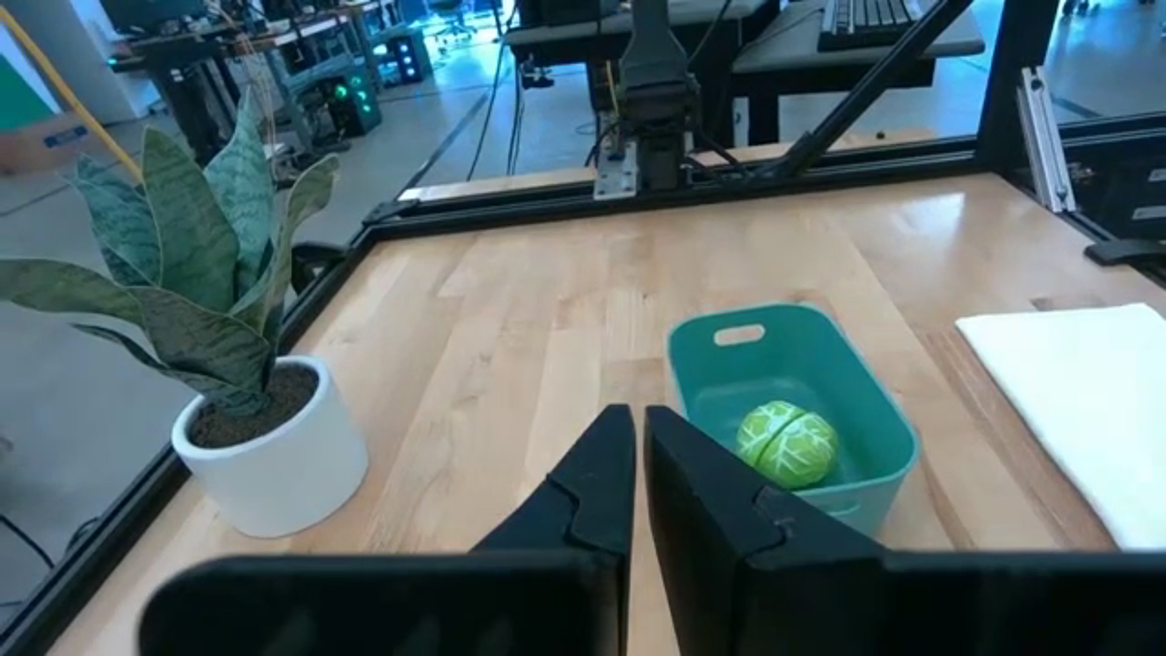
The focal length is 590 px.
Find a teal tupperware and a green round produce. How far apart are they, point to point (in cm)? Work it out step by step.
Teal tupperware: at (795, 363), depth ≈ 39.8 cm
Green round produce: at (787, 440), depth ≈ 31.6 cm
Gap across the image ≈ 4.9 cm
Depth gap = 39.8 − 31.6 = 8.2 cm
Straight-line distance = √(gap across the image² + depth gap²) = √(4.9² + 8.2²) = 9.6 cm
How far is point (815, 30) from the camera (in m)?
1.03
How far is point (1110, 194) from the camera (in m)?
0.64
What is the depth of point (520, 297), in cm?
57.2
